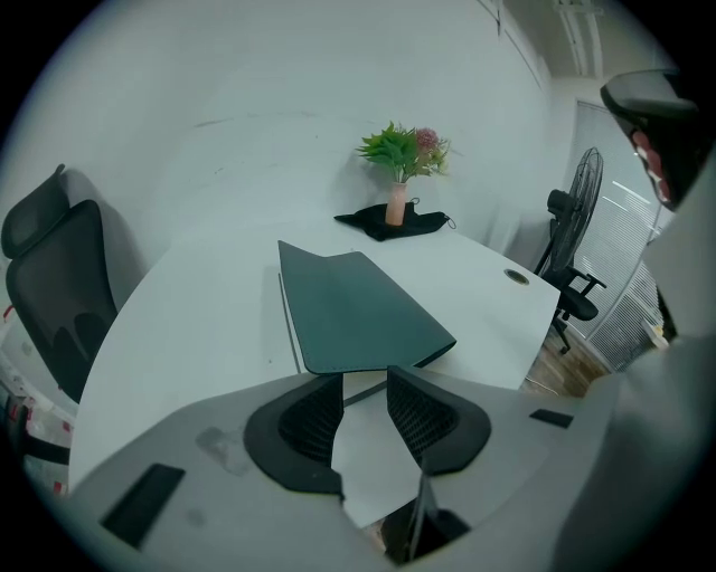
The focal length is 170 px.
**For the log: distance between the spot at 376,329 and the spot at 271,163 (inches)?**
Somewhere around 19.2 inches.

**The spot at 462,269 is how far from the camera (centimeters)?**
Close to 31.1 centimeters.

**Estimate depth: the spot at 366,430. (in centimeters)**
The depth is 10.0 centimeters.

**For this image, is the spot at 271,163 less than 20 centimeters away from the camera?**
no

